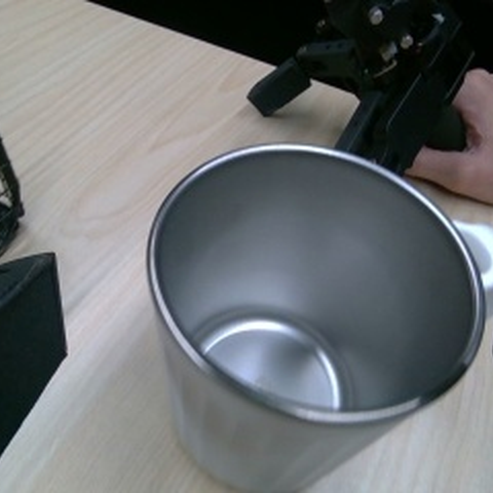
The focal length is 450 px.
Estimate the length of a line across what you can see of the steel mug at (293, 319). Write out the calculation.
Real span ≈ 7.6 cm
Edge pixels: (150, 237), (433, 400)
Span in the image = sqrt((433 - 150)^2 + (400 - 237)^2) = 327 px
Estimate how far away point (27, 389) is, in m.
0.076
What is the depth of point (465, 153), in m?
0.276
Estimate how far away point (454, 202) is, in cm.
28.5
